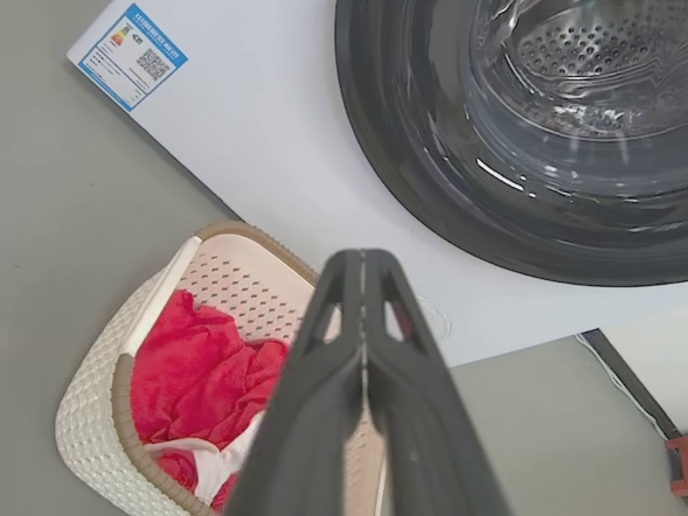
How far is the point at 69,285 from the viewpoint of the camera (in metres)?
0.567

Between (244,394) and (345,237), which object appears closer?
(244,394)

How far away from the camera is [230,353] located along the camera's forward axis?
2.081 feet

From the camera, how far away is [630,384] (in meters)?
1.781

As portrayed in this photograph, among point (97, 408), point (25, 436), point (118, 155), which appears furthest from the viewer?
point (118, 155)

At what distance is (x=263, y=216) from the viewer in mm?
730

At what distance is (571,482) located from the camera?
1.300m

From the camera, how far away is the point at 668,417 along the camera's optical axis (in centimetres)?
189.0

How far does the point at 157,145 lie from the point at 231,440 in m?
0.376

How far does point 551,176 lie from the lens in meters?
0.594

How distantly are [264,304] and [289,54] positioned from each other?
0.869 ft

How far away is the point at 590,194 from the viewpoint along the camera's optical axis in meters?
0.595

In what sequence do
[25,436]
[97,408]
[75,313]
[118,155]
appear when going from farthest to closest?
[118,155]
[75,313]
[25,436]
[97,408]

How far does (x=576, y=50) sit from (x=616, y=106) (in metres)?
0.075

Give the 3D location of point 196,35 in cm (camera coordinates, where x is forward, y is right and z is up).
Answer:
(58.5, -15.3, 23.1)

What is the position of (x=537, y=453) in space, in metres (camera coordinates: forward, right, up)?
(1.215, 0.413, -0.417)

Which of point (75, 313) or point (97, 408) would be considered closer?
point (97, 408)

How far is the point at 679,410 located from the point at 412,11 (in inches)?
73.52

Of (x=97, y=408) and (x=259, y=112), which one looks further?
(x=259, y=112)

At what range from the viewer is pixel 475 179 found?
590 mm

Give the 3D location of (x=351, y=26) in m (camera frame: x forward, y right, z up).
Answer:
(0.506, 0.006, 0.210)

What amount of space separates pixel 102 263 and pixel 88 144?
13.7 cm

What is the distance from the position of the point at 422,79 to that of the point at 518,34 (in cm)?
9.9
